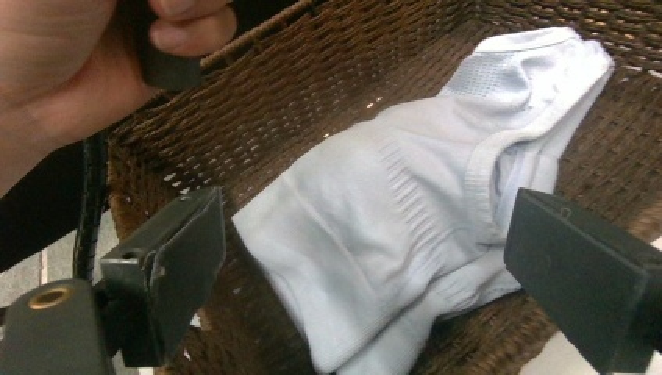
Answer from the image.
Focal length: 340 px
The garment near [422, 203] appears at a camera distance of 0.20 m.
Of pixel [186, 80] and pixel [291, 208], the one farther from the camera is pixel [291, 208].
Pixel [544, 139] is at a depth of 0.24 m.
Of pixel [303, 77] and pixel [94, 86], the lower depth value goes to pixel [94, 86].
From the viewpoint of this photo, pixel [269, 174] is 0.32 m away.
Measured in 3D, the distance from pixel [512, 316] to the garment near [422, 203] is 0.09 m.
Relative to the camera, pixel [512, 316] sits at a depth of 0.20 m.
